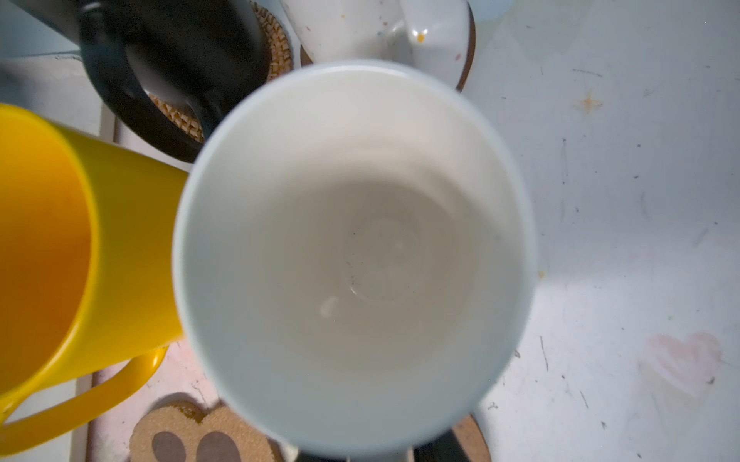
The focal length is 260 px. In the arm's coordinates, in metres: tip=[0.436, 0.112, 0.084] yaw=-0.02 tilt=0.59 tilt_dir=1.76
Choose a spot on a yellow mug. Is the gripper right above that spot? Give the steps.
Yellow mug: pixel (81, 337)
Spot straight below the gripper: (388, 341)
Gap right in the image ~ -0.074 m
Gap up in the image ~ 0.024 m
Image right, in the arm's axes = (cos(yaw), sin(yaw)) = (cos(-0.02), sin(-0.02)) = (1.000, -0.020)
Image up, in the arm's axes = (-sin(yaw), cos(yaw)) = (0.020, 1.000)
Move = gap right * image right + gap up * image up = -0.074 * (1.000, -0.020) + 0.024 * (0.020, 1.000) = (-0.074, 0.025) m
Goal = tip + move = (0.436, 0.112) + (-0.074, 0.025) = (0.362, 0.137) m
Length of the move = sqrt((-0.074)**2 + 0.025**2) = 0.078 m
Lined up (within 0.02 m)? 0.078 >= 0.02, so no
